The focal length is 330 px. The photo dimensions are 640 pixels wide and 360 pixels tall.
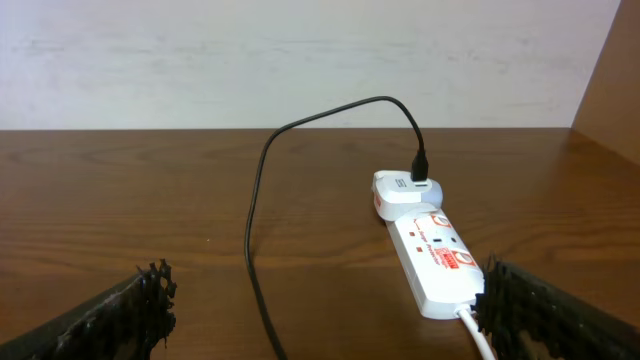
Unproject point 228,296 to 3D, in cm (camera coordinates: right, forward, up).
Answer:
(-8.0, 29.1, -10.6)

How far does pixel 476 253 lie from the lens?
34.3 cm

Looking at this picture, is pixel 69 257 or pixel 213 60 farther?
pixel 213 60

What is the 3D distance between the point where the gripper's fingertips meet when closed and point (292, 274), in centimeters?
22.8

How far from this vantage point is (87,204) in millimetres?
407

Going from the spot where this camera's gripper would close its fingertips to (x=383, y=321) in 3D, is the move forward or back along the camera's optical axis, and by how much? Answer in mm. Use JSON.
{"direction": "forward", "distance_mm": 176}

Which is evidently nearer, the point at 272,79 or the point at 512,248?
the point at 512,248

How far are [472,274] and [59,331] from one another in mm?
296

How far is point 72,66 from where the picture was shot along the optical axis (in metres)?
0.544

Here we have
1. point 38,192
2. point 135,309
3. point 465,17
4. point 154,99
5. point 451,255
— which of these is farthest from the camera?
point 154,99

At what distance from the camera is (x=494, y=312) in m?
0.093

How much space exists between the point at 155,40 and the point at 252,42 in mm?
159

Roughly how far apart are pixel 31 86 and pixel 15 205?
0.898 feet

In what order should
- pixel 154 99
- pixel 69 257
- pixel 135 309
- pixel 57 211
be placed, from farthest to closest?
pixel 154 99 > pixel 57 211 > pixel 69 257 > pixel 135 309

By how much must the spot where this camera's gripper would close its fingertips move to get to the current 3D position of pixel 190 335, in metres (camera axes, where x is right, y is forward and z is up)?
(-0.101, 0.163, -0.091)

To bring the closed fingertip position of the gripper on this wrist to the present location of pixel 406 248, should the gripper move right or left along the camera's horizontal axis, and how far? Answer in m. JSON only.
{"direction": "right", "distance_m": 0.087}

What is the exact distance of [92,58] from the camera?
1.770ft

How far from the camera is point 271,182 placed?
45.5 cm

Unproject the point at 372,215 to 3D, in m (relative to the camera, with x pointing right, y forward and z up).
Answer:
(0.067, 0.395, -0.045)

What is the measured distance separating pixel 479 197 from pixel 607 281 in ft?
0.509

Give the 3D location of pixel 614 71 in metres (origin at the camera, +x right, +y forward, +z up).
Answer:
(0.515, 0.558, 0.185)

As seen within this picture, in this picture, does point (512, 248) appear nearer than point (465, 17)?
Yes

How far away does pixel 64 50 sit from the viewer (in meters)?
0.531

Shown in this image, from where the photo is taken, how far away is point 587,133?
24.20 inches

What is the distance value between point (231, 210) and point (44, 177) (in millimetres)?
293

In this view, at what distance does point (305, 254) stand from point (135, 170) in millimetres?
306

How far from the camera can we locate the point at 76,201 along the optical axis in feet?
1.347
